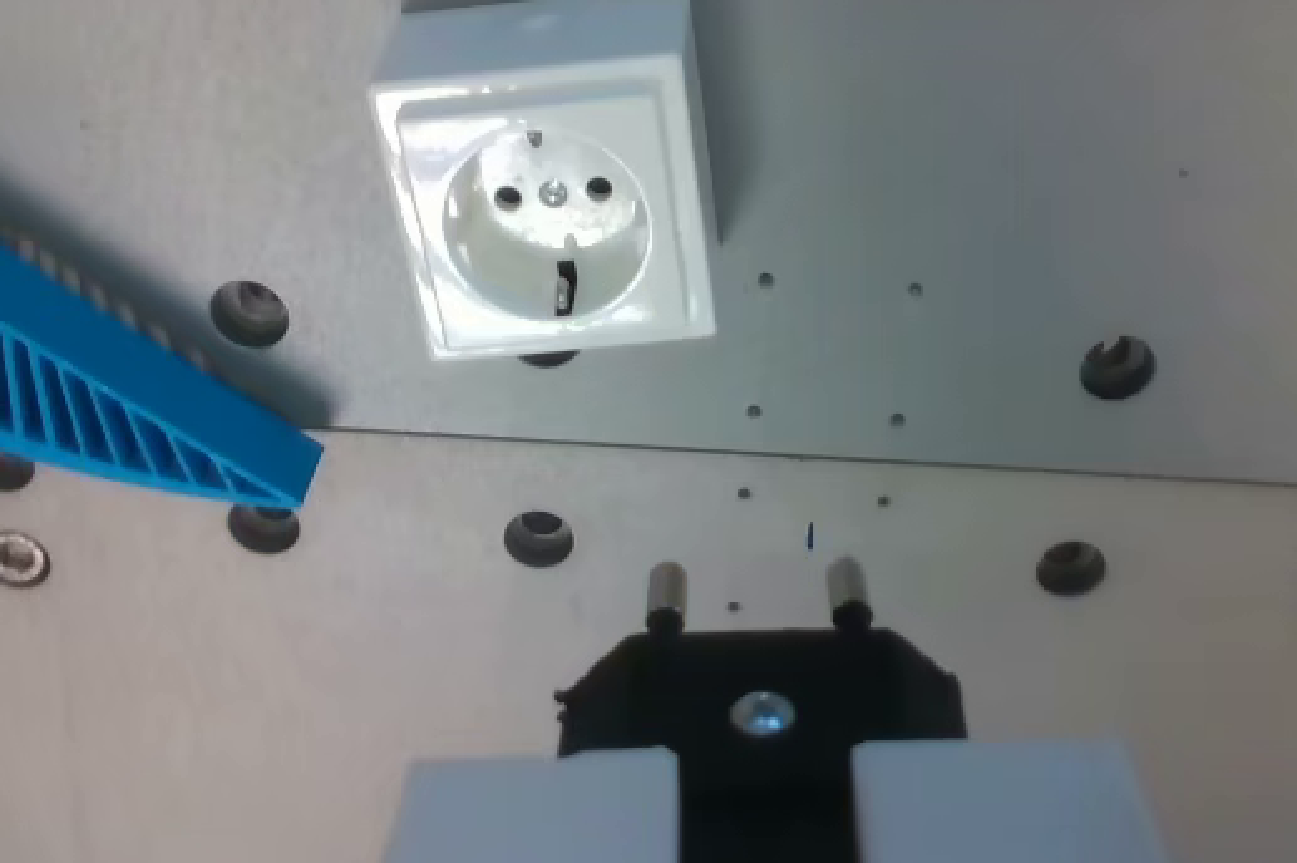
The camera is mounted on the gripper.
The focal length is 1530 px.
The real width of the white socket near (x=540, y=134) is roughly 61 mm.
